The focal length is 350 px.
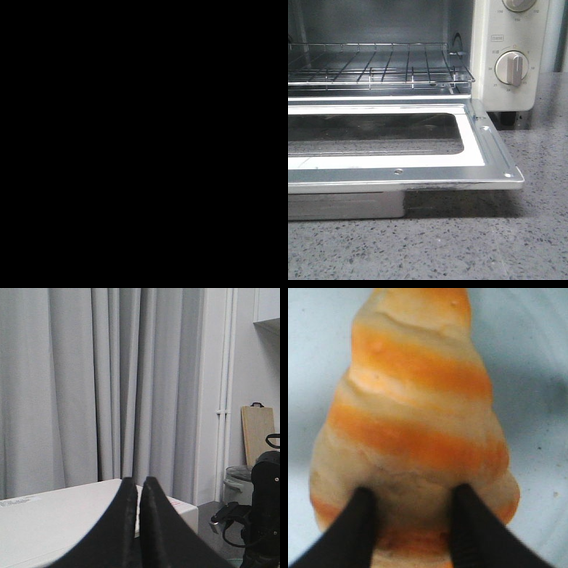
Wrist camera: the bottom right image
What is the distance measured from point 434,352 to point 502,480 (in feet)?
0.173

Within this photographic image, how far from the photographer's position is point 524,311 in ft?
0.489

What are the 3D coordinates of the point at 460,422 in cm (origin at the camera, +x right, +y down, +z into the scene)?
(1.1, -0.2, 11.5)

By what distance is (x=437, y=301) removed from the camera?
11.7 cm

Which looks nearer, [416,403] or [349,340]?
[416,403]

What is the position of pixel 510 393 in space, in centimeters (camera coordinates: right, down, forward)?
(3.8, -1.6, 16.3)

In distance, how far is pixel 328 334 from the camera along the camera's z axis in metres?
0.134

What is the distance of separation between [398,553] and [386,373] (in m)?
0.057

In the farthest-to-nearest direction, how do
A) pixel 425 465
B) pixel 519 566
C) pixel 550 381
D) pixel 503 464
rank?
pixel 550 381, pixel 503 464, pixel 425 465, pixel 519 566

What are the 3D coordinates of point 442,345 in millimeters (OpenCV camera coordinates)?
(5, -26, 113)

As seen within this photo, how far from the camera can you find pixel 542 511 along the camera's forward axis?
18.5 cm

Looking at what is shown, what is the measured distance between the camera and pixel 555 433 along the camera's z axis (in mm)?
175

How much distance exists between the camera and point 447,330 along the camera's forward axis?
0.382 feet

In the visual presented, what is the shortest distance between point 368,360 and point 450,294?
36mm

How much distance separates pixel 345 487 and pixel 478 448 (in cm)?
4.4

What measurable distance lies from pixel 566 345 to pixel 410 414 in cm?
8.6

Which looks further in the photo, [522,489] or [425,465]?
[522,489]

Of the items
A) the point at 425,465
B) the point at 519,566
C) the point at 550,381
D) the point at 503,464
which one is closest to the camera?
the point at 519,566

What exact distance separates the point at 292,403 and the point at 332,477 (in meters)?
0.042

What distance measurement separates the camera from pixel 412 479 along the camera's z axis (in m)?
0.110

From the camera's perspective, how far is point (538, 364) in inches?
6.35

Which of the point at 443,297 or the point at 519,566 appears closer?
the point at 519,566

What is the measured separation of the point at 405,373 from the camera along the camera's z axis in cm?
10.9
